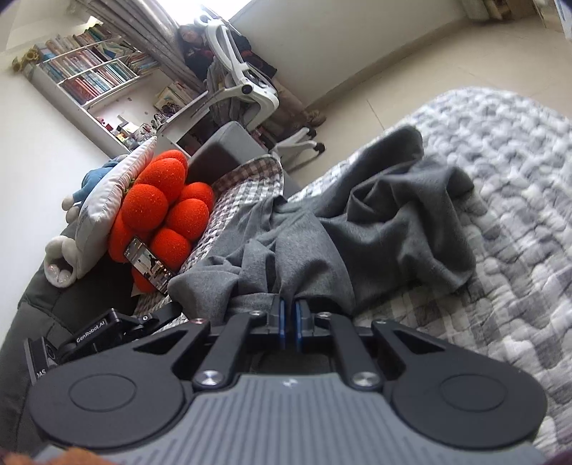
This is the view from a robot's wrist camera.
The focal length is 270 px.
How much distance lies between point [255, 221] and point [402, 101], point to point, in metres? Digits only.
1.210
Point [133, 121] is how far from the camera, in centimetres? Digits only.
145.4
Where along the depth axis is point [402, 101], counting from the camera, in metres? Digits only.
1.144
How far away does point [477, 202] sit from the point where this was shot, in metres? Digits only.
0.164
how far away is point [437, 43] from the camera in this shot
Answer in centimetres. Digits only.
128.2
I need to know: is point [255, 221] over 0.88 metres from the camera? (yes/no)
No
